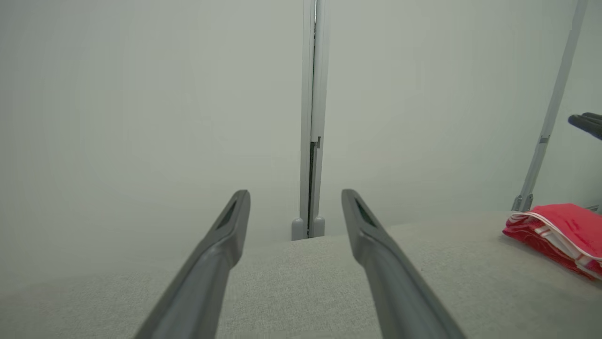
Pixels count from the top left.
**Is the surface at (83, 17) located more distant from the camera compared to the surface at (448, 101)?**
no

**Who is nearer to the camera, the surface at (457, 196) or the surface at (493, 321)? Reply in plain English.**
Comparing how far the surface at (457, 196) and the surface at (493, 321) are from the camera, the nearer is the surface at (493, 321).

**Q: distance between the surface at (86, 201) and the surface at (457, 196)? Reply in plain English.**
The vector from the surface at (86, 201) to the surface at (457, 196) has a length of 121.6 centimeters.

**dist the surface at (493, 321) to the surface at (83, 17)? Reply in plain English.**
The direct distance between the surface at (493, 321) and the surface at (83, 17) works out to 85.6 centimeters.

**Is the surface at (60, 137) nearer than 23 centimeters to the camera or not?**
no

**So how far away from us is the surface at (86, 201) in this picture? Reply in plain English.**
Looking through the camera, the surface at (86, 201) is about 55.7 centimeters away.

